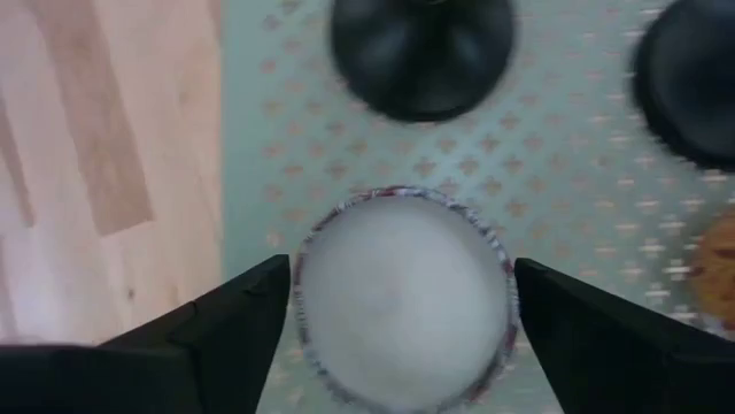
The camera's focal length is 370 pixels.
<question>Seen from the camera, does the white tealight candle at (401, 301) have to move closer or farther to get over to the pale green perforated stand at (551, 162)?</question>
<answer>Farther.</answer>
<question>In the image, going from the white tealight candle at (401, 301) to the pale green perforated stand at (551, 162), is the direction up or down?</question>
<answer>Up.</answer>
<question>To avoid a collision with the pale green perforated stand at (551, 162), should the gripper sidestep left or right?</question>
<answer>Left.</answer>
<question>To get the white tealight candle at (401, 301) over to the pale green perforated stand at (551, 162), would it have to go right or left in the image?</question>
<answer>Right.</answer>
